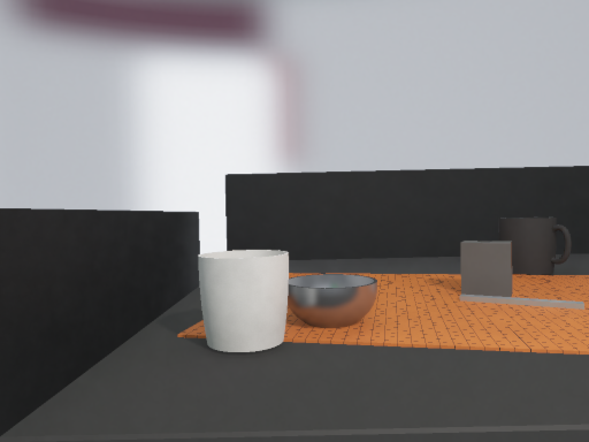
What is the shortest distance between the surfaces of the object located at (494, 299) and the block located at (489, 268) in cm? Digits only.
3.4
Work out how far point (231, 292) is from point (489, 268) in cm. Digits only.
38.4
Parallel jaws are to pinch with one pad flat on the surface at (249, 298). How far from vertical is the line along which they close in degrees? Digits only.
86
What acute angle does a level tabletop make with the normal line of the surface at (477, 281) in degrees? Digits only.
0
